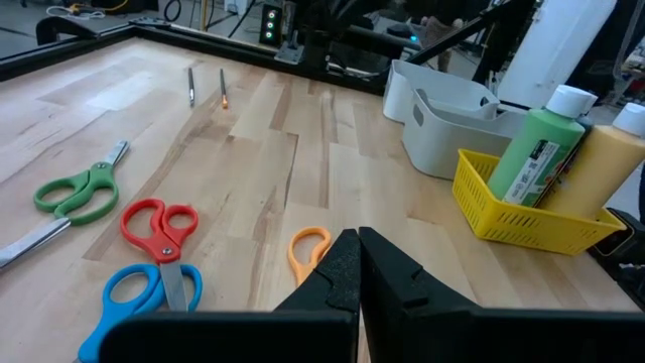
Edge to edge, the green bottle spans 47 mm.
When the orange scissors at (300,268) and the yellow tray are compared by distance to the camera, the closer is the orange scissors.
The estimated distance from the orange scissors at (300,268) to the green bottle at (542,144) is 242 mm.
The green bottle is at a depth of 293 mm.
